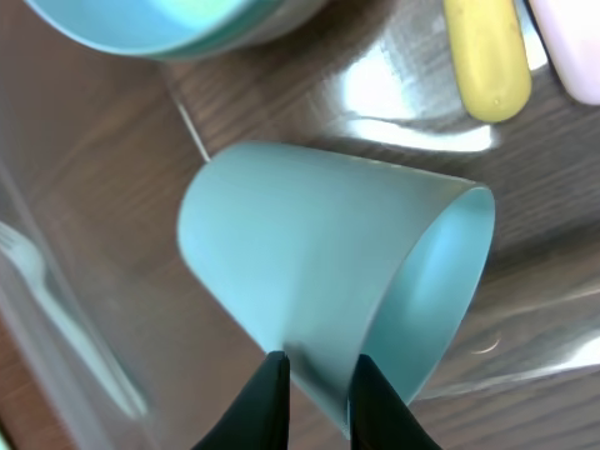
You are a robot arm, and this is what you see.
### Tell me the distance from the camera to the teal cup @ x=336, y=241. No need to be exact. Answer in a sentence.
The distance between the camera and the teal cup @ x=336, y=241 comes out to 4 inches.

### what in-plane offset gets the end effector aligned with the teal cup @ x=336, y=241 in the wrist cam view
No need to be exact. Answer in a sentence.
The alignment correction needed for the teal cup @ x=336, y=241 in the tool frame is 0 inches to the right and 1 inch up.

